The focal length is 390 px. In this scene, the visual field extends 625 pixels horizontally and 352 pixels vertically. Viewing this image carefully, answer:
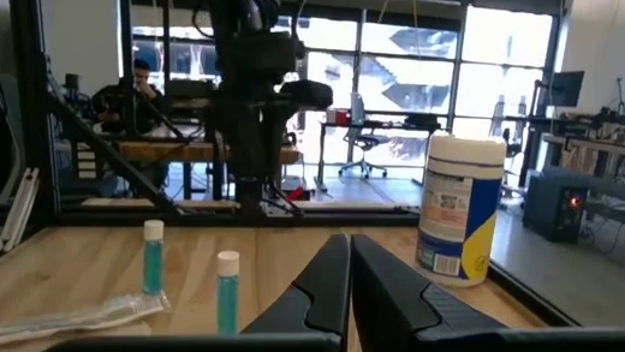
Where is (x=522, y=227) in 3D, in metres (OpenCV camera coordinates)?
(1.803, 0.444, 3.300)

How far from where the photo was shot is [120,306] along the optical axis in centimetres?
44.1

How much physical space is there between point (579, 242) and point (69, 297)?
349.7 cm

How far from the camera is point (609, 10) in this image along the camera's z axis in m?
4.583

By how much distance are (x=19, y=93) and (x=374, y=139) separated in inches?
163.02

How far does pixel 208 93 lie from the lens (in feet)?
1.419

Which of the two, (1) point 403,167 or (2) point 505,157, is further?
(1) point 403,167

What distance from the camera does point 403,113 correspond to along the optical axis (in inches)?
180.45

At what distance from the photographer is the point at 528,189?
326.6cm

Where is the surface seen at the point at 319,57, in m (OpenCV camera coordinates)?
(0.081, -1.388, 4.613)

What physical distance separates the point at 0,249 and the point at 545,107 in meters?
4.332

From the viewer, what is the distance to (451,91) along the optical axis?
4.793 meters

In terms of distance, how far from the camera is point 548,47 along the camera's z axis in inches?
187.75

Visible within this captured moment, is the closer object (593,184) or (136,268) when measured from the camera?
(136,268)

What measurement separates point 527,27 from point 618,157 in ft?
7.864

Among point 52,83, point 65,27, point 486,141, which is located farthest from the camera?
point 65,27

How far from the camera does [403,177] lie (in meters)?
4.683

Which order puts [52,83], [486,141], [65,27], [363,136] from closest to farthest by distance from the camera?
1. [486,141]
2. [52,83]
3. [65,27]
4. [363,136]

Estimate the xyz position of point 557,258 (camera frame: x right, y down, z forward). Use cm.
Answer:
(170.4, 57.7, 265.6)

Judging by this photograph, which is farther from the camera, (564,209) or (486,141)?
(564,209)

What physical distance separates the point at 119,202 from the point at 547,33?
540.5cm

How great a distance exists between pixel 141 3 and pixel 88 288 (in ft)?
13.003

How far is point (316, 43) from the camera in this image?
15.003ft
